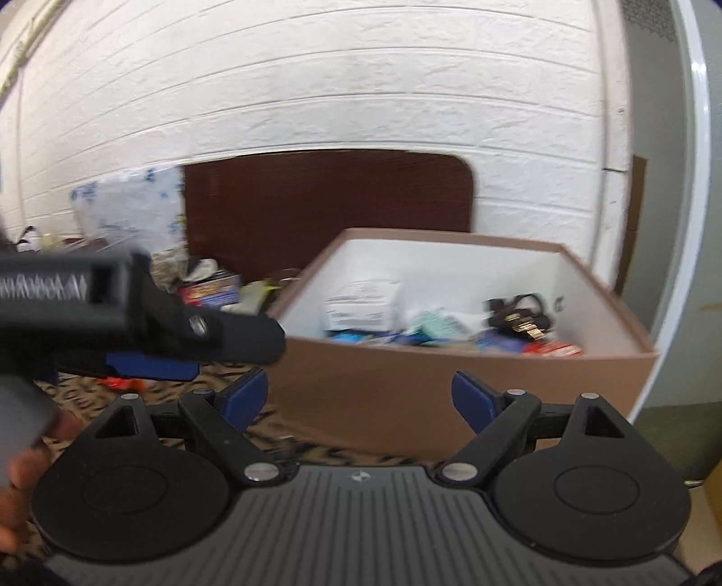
**Question:** How far back from the lens is the surface at (557, 88)? Measure in centimetres.
**Answer:** 35.7 centimetres.

**Question:** Does the gap between the lens and the white packet at (363, 304) exceed 58 centimetres? (yes/no)
**Answer:** No.

**Question:** Tell me the distance from the camera to the surface at (366, 213). Measure in centimetres.
**Answer:** 45.5 centimetres.

